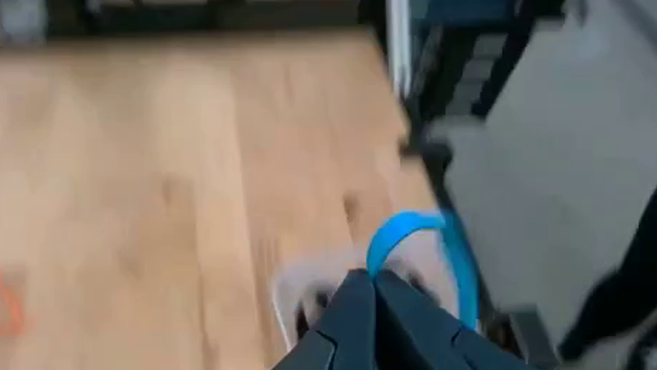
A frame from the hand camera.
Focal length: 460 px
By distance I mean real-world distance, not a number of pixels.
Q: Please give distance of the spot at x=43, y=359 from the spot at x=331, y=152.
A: about 0.309 m
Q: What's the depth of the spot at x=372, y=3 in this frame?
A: about 0.574 m
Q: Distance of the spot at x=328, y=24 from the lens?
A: about 0.581 m
